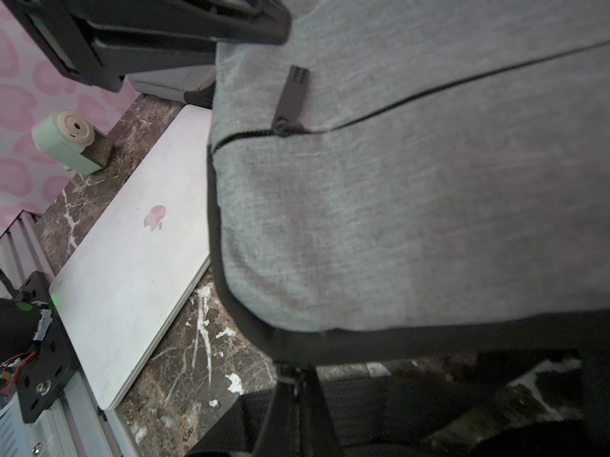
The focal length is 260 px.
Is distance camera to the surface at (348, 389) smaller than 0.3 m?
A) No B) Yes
B)
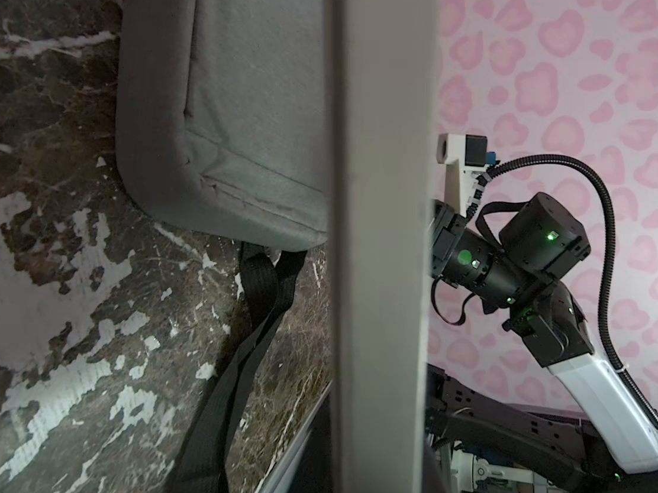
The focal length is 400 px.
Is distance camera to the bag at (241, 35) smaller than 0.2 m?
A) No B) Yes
A)
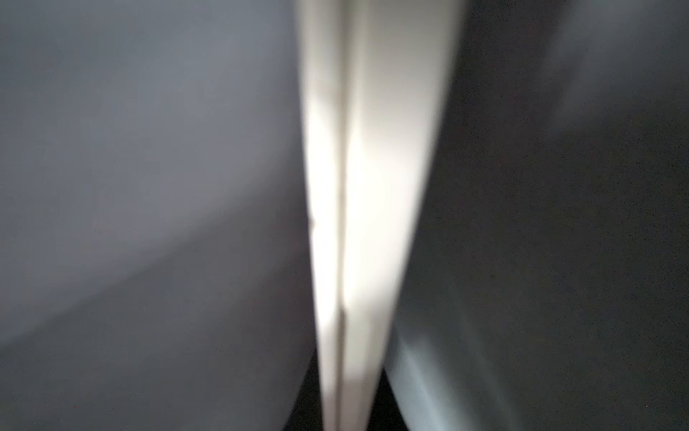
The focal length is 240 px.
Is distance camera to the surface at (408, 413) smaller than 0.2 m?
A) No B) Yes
B)
